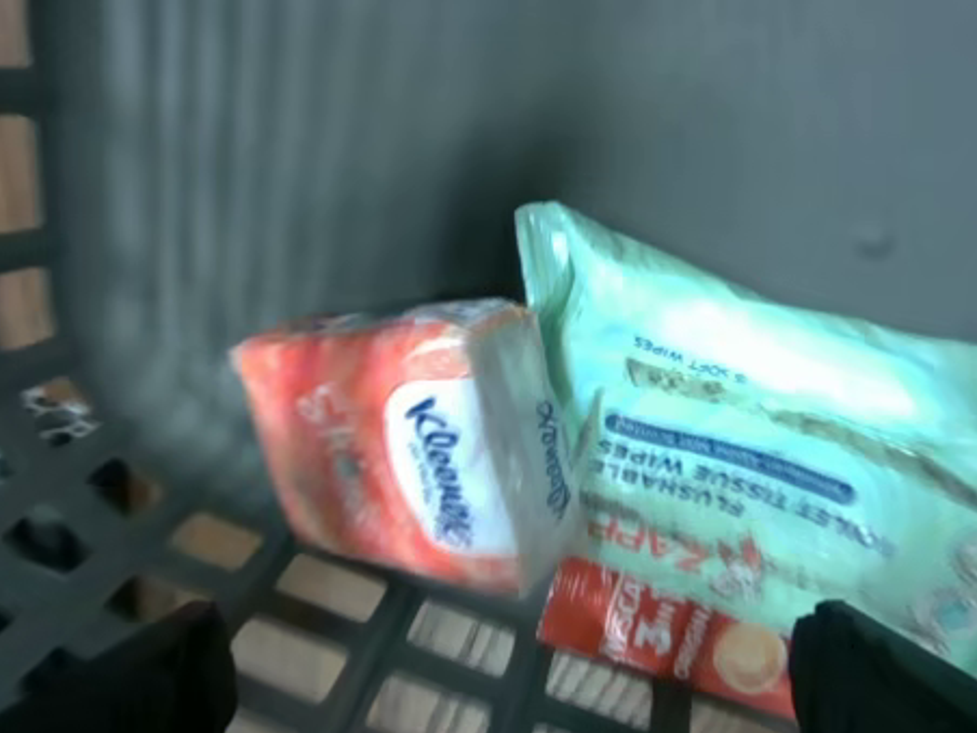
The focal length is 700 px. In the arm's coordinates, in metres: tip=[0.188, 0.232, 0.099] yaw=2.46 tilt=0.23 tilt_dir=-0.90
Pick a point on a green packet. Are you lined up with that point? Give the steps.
Green packet: pixel (904, 474)
Spot straight below the gripper: (574, 455)
Gap right in the image ~ 0.063 m
Gap up in the image ~ 0.003 m
Image right, in the arm's axes = (cos(yaw), sin(yaw)) = (cos(2.46), sin(2.46)) = (-0.777, 0.630)
Image up, in the arm's axes = (-sin(yaw), cos(yaw)) = (-0.630, -0.777)
Move = gap right * image right + gap up * image up = 0.063 * (-0.777, 0.630) + 0.003 * (-0.630, -0.777) = (-0.051, 0.037) m
Goal = tip + move = (0.188, 0.232) + (-0.051, 0.037) = (0.137, 0.269) m
Distance to move = sqrt((-0.051)**2 + 0.037**2) = 0.063 m
Lined up (within 0.02 m)? 0.063 >= 0.02, so no
